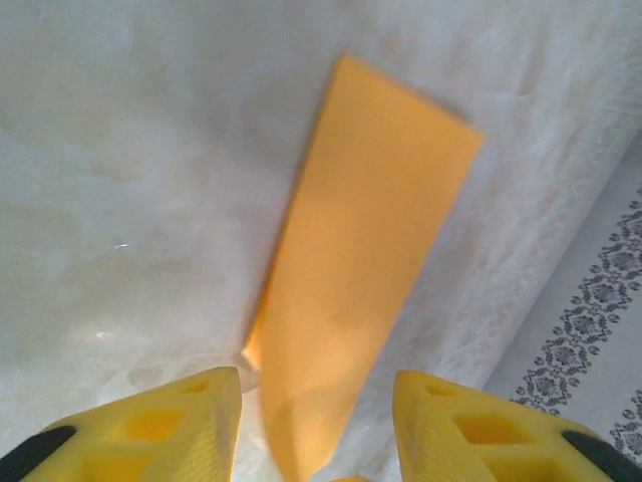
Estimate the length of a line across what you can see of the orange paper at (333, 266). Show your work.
Real size ≈ 14.2 cm
Edges: (263, 418), (414, 93)
Apparent size = √((414 - 263)² + (418 - 93)²) = 358 px
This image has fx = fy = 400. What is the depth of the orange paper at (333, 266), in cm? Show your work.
Distance = focal length × real size / apparent size = 400 × 14.2 / 358 = 15.9 cm
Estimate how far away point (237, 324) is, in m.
0.129
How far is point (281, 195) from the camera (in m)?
0.117
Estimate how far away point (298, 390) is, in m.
0.177
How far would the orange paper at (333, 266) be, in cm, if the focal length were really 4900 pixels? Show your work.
Distance = focal length × real size / apparent size = 4900 × 14.2 / 358 = 194.4 cm
